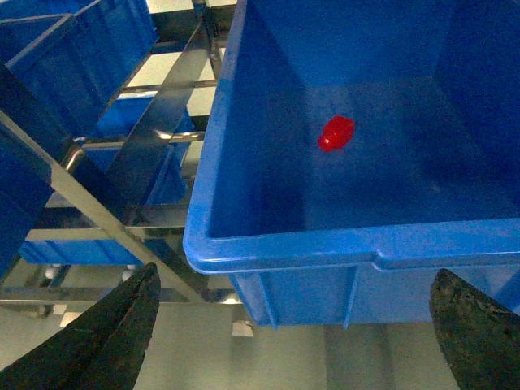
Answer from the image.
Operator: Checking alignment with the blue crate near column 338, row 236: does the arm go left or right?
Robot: Right.
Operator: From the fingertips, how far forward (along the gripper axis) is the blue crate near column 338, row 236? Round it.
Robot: 0.08 m.
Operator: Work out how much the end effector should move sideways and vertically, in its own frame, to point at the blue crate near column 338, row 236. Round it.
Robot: 0.04 m to the right / 0.05 m down.
